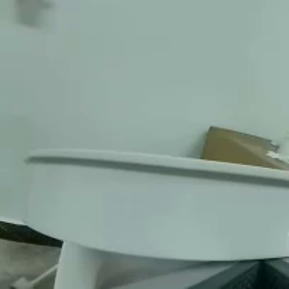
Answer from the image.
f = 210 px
### I want to know how far point <251, 113> is from the camera.
About 88.0 centimeters

### What depth would a depth sensor at the camera report for point <102, 114>?
About 86.2 centimeters

### How far is point <241, 242> from me, looking through this camera?
About 8.7 centimeters

